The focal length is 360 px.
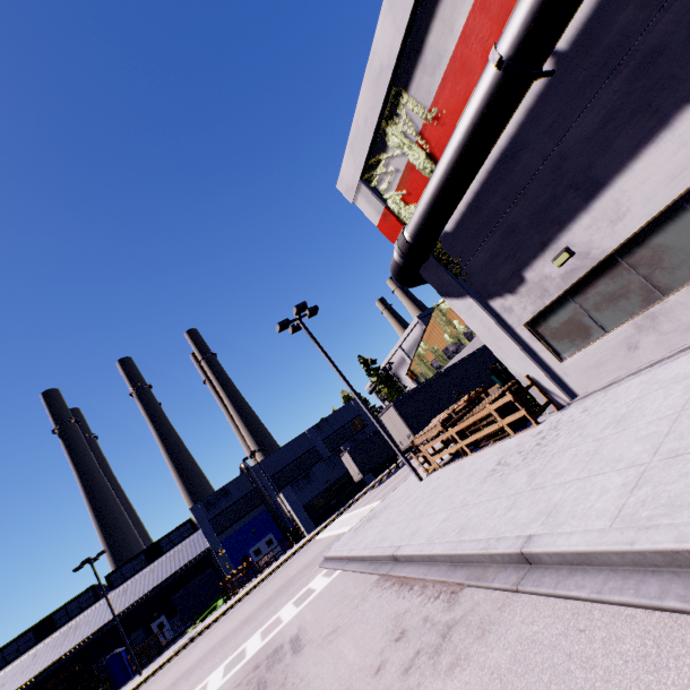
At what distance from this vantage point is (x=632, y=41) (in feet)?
20.9

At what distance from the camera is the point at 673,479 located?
3.95 metres

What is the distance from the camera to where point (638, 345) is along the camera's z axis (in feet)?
27.8

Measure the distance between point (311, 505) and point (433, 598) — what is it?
33894 mm

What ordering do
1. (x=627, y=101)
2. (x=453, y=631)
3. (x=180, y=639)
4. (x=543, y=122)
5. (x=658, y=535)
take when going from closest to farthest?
(x=658, y=535), (x=453, y=631), (x=627, y=101), (x=543, y=122), (x=180, y=639)

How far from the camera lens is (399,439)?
24.0 meters

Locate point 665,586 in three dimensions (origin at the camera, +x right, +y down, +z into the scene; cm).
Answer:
(279, 210, 311)

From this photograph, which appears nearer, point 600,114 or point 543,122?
point 600,114

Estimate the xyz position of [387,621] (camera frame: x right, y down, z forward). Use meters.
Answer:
(0.78, 5.05, 6.63)

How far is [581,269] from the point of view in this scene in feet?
28.6

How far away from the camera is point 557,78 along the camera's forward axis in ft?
24.4

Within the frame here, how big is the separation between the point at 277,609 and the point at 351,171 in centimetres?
1758

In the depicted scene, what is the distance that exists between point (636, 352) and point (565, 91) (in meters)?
6.08

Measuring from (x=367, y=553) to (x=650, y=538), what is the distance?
9166mm

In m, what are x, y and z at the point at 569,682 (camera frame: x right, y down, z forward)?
(1.91, 2.87, 3.06)

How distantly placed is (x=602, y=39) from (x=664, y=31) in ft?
3.16

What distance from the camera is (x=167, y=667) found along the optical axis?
23706mm

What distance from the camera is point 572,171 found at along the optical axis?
26.1ft

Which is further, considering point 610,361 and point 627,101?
point 610,361

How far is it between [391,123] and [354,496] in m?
34.7

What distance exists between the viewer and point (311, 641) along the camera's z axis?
8.58m

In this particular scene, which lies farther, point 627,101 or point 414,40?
point 414,40

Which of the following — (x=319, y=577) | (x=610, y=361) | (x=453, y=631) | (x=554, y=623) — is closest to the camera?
(x=554, y=623)
